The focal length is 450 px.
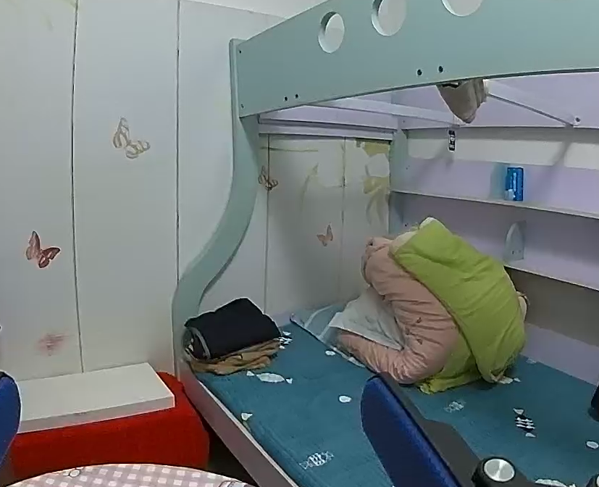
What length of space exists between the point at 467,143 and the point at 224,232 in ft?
3.821

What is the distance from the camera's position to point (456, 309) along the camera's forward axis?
1440mm

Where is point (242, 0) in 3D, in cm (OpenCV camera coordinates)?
(-19.3, -103.5, 170.5)

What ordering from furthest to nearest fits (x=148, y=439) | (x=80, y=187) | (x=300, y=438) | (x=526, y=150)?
(x=526, y=150) > (x=80, y=187) > (x=148, y=439) > (x=300, y=438)

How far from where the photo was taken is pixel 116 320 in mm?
1580

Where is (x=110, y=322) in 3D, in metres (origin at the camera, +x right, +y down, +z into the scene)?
(-0.705, 0.300, 1.565)

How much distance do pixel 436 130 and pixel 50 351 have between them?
195.1 cm

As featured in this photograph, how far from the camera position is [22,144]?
1291 millimetres

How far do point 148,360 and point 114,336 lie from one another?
181 mm

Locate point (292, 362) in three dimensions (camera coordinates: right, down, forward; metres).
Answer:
(-0.017, 0.448, 1.665)

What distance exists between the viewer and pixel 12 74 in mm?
1228

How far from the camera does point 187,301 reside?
5.605 ft

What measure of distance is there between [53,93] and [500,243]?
6.049 ft

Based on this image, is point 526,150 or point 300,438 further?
point 526,150

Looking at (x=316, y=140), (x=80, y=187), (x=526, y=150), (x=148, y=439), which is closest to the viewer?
(x=148, y=439)

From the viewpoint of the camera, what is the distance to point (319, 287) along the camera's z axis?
2.089 meters

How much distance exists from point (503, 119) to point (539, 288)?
2.280 ft

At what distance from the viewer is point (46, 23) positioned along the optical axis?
4.147ft

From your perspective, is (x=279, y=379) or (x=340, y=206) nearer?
(x=279, y=379)

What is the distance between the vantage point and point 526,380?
149.1cm

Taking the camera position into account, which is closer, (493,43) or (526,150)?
(493,43)

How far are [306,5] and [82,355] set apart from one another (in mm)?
1811

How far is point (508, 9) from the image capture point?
0.721 meters
